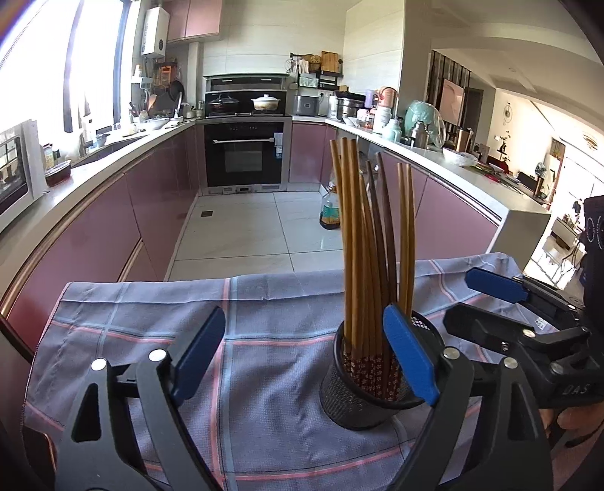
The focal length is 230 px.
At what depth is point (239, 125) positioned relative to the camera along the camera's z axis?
1.903m

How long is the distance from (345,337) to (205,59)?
113.87 inches

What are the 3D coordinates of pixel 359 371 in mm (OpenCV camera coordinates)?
(42, 98, 155)

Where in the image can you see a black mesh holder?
(362, 393)

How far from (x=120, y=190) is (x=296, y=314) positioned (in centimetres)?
84.3

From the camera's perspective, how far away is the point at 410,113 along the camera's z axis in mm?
1356

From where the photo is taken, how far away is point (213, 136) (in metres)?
1.890

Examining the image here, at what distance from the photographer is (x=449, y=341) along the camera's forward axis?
25.1 centimetres

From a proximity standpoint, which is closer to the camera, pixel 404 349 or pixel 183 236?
pixel 404 349

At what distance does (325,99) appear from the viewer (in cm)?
227.9

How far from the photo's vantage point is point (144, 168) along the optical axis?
2.874ft

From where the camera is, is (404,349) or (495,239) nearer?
(404,349)

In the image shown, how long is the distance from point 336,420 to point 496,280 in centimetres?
18.6

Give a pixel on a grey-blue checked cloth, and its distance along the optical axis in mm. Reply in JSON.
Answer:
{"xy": [245, 332], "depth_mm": 251}

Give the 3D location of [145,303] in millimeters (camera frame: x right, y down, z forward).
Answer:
(-213, 80, 252)

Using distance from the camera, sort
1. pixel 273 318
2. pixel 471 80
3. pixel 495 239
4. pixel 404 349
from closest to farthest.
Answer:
pixel 404 349, pixel 273 318, pixel 495 239, pixel 471 80

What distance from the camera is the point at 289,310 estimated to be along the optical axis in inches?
11.21

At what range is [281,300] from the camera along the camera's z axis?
0.296m

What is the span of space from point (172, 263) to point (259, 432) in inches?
55.81
